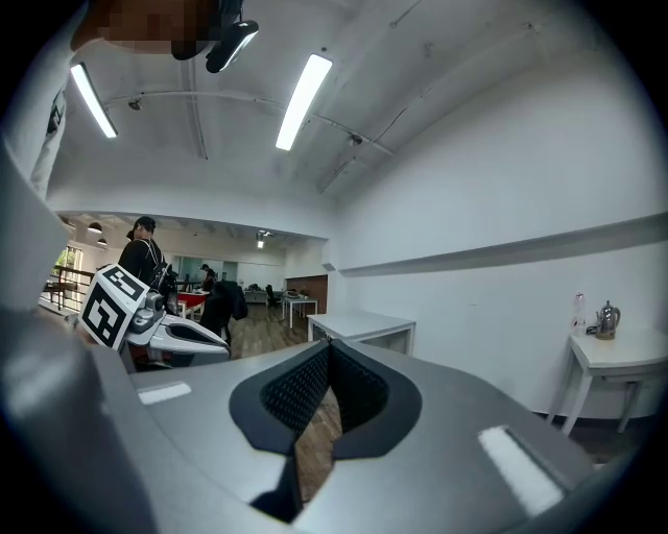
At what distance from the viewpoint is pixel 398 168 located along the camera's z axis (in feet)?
6.16

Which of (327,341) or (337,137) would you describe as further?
(337,137)

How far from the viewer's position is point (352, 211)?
9.341 feet

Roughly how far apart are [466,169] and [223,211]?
11.202 feet

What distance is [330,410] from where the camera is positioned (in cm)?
114.8

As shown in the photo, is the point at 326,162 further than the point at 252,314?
No

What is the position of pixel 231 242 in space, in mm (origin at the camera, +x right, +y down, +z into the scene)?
(-3813, -833, 5259)

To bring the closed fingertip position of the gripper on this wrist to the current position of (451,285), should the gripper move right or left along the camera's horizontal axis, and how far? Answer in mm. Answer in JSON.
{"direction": "right", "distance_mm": 1204}

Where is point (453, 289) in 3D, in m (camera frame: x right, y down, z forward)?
(1.203, 0.248, 1.344)

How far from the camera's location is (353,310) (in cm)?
279.0

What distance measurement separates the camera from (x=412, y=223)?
1681mm

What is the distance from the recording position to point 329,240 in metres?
3.29

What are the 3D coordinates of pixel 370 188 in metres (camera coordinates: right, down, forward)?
(0.607, -1.268, 2.422)

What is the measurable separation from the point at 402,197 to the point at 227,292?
7.632 ft

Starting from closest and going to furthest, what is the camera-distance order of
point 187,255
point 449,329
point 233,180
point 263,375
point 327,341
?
1. point 263,375
2. point 327,341
3. point 449,329
4. point 233,180
5. point 187,255

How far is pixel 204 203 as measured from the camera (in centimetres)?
218.7

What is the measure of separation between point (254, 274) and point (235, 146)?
4658mm

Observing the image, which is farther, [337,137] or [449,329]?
[337,137]

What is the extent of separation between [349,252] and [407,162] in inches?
68.24

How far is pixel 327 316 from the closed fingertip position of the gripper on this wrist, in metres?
2.12

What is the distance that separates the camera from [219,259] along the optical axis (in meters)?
5.01

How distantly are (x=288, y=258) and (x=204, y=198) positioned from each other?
4.20m

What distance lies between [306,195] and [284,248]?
11.326ft

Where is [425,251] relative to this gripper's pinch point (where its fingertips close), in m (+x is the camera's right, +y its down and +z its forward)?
(0.982, -0.190, 1.421)

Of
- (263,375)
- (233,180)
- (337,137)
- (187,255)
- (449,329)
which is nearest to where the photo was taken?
(263,375)

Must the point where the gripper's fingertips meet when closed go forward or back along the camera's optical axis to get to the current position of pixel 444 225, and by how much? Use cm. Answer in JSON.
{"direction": "forward", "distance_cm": 123.1}

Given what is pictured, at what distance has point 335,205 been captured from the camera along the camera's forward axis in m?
3.43
